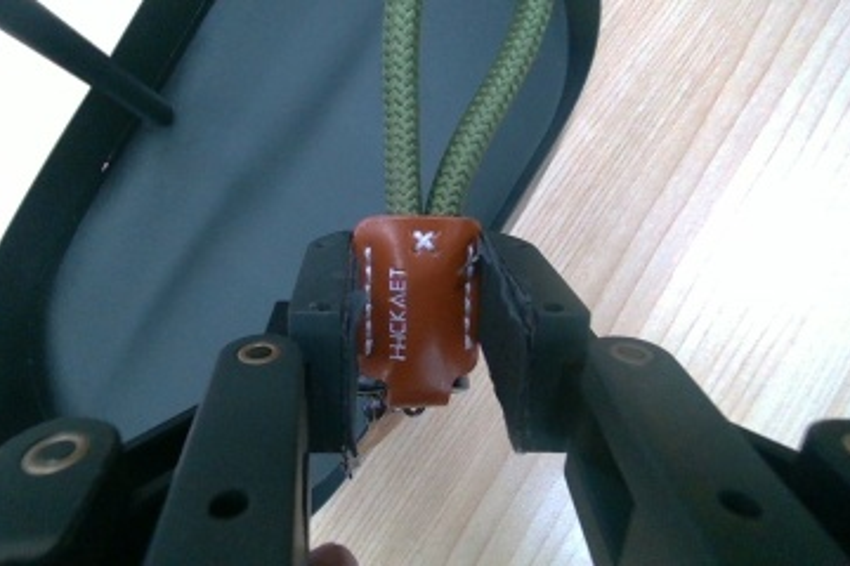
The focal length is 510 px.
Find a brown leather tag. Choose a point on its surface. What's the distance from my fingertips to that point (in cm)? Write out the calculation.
Where the fingertips would meet: pixel (407, 261), depth ≈ 10.8 cm
Brown leather tag: pixel (414, 251), depth ≈ 9.8 cm
Ahead = object depth - fingertip depth = 9.8 - 10.8 = -1.0 cm
Right of the fingertips ≈ 0.1 cm
Down from the fingertips ≈ -0.2 cm
Straight-line distance = √(ahead² + right² + down²) = √((-1.0)² + 0.1² + (-0.2)²) = 1.0 cm
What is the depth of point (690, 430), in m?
0.06
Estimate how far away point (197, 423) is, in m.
0.06
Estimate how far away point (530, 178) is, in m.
0.20
